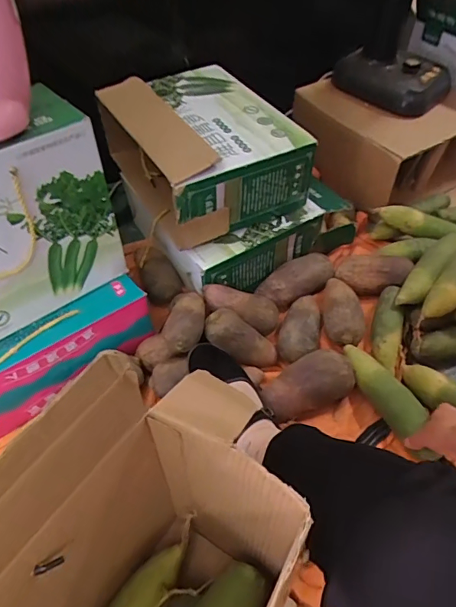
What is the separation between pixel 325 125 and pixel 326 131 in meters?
0.023

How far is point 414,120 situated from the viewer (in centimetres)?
103.2

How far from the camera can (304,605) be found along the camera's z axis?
0.553 m

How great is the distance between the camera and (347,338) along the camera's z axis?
2.558 ft

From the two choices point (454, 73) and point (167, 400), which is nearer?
point (167, 400)

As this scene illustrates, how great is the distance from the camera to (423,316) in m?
0.756

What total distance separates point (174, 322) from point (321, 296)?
303 millimetres

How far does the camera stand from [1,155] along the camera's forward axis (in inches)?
20.31

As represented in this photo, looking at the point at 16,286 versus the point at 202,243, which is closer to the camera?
the point at 16,286

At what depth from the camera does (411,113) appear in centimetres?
103.4

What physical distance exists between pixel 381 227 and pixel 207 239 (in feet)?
1.375

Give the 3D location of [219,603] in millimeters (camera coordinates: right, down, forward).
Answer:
(-7, 261, 389)

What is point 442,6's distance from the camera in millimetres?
1016

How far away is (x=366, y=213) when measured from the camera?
0.995 m

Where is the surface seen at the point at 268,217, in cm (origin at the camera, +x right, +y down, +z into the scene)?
(7.7, -16.1, 83.8)

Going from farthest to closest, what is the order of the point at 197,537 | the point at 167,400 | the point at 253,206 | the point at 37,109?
the point at 253,206 > the point at 37,109 > the point at 197,537 > the point at 167,400

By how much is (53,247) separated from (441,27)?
1.073 metres

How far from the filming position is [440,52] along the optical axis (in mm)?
1072

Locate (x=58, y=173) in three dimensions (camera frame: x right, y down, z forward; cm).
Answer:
(-21.7, -16.7, 57.3)

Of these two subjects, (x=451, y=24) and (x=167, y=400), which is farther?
(x=451, y=24)

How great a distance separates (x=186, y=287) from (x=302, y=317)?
0.255 m

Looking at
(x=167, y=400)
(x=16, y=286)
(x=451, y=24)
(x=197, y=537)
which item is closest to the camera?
(x=167, y=400)

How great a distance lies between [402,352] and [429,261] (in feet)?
0.613
